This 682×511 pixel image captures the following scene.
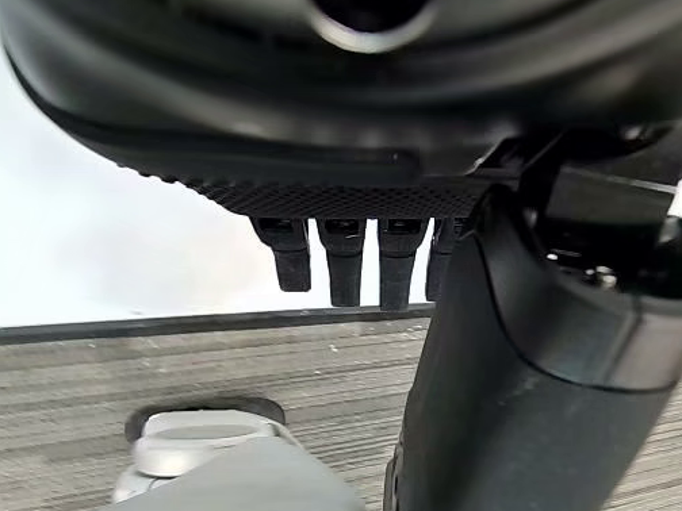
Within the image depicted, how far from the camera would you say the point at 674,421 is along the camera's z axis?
63.6 centimetres

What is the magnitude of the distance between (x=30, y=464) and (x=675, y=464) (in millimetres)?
957

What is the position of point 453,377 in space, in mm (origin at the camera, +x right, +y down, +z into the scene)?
(16, 18, 56)

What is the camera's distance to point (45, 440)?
20.09 inches

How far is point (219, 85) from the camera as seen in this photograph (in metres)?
0.048

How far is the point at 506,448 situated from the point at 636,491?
0.803 m

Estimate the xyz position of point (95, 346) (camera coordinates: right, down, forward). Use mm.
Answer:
(-307, 117, 530)

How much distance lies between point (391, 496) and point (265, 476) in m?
0.063

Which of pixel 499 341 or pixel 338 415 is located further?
pixel 338 415

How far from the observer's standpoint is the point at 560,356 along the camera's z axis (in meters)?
0.044

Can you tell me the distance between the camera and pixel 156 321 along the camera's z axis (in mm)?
510

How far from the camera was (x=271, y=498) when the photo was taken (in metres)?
0.113

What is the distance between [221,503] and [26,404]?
54.4 centimetres

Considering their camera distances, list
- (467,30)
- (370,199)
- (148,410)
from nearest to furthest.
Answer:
(467,30), (370,199), (148,410)

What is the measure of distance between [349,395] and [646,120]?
0.535m

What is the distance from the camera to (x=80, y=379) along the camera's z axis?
1.717 ft

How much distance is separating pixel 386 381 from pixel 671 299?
53.9 cm

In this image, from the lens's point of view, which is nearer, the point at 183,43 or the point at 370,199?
the point at 183,43

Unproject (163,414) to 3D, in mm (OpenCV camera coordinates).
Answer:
(-221, 200, 514)

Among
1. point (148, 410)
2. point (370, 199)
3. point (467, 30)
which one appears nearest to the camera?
point (467, 30)

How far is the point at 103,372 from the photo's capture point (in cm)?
52.6

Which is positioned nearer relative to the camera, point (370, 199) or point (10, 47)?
point (10, 47)

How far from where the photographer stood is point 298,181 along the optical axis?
0.206ft
